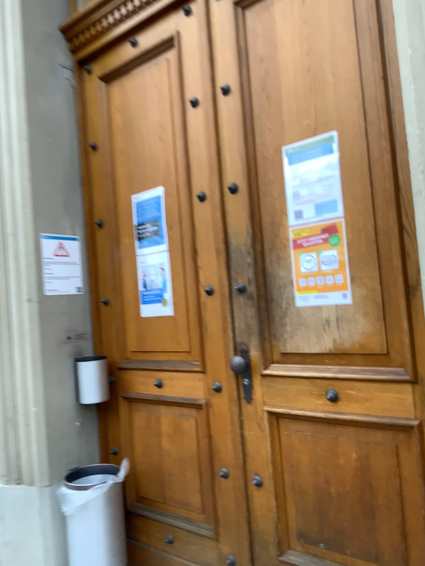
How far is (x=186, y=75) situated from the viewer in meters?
2.06

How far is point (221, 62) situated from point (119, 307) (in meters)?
1.24

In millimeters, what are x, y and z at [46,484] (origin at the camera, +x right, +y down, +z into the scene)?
(-771, 970, 2184)

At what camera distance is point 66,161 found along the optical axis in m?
2.41

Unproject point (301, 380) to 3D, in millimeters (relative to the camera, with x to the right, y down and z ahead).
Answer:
(328, 380, 1716)

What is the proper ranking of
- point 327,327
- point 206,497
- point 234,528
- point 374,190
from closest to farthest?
1. point 374,190
2. point 327,327
3. point 234,528
4. point 206,497

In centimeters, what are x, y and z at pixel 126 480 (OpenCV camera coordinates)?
(-42, 100, 231)

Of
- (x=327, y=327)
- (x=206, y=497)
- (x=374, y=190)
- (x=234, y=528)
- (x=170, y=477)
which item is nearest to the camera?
(x=374, y=190)

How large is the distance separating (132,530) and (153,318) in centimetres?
104

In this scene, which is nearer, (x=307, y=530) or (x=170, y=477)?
(x=307, y=530)

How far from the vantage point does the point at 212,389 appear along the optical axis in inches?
78.3

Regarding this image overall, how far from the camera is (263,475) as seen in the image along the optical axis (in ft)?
6.05

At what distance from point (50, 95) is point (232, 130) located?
1066mm

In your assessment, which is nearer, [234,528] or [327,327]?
[327,327]

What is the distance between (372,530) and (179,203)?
1.46 metres

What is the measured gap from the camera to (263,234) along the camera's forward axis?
5.94 ft

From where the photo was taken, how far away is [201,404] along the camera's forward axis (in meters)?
2.02

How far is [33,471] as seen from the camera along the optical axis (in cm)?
219

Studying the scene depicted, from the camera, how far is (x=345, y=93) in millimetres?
1618

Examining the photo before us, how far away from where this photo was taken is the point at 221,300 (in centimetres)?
194

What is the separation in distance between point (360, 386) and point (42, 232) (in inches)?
62.8

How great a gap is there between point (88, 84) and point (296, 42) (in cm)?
123
